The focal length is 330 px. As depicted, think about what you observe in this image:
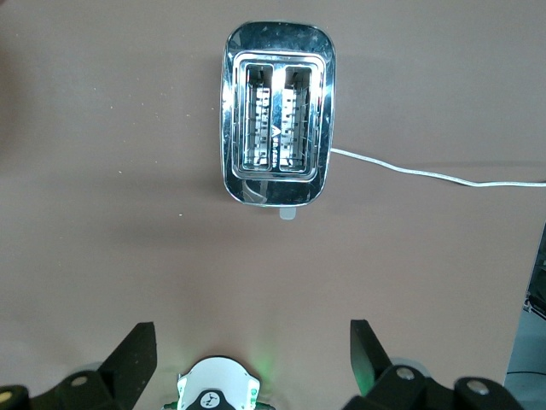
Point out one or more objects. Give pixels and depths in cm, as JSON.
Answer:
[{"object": "toaster", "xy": [277, 129], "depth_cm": 44.9}]

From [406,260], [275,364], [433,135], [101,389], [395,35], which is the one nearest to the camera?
[101,389]

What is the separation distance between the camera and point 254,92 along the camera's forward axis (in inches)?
17.90

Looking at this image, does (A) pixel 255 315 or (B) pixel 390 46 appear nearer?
(B) pixel 390 46

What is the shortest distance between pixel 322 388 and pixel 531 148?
679 mm

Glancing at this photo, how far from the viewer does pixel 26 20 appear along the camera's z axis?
57.1cm

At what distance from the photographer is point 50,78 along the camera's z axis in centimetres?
59.3

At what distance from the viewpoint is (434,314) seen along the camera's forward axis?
2.381ft

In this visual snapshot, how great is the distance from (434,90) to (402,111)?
0.070m

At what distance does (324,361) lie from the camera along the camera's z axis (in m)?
0.750

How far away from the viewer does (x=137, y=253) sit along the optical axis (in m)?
0.678

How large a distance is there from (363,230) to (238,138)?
13.76 inches

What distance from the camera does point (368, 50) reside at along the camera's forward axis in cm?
59.1

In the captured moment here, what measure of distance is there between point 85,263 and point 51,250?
72mm

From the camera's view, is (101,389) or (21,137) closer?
(101,389)

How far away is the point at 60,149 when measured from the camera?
624 millimetres

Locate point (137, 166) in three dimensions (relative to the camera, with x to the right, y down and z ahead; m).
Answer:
(-0.265, -0.076, 0.635)

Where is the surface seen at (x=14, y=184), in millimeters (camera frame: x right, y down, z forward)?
(-510, -43, 639)
